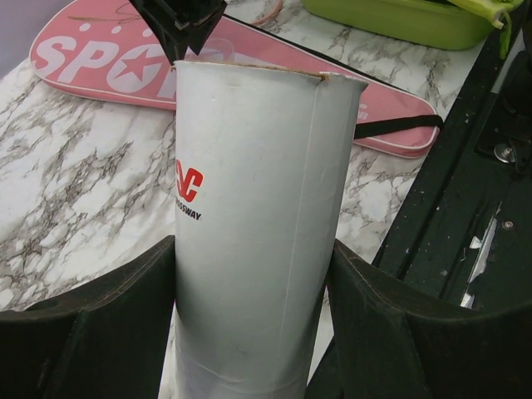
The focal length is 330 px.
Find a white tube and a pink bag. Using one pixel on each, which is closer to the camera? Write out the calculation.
White tube: at (264, 133), depth ≈ 8.9 cm
Pink bag: at (96, 51), depth ≈ 54.3 cm
Depths: 8.9 < 54.3
Answer: white tube
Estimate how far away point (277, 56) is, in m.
0.484
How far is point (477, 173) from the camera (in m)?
0.402
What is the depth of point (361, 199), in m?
0.405
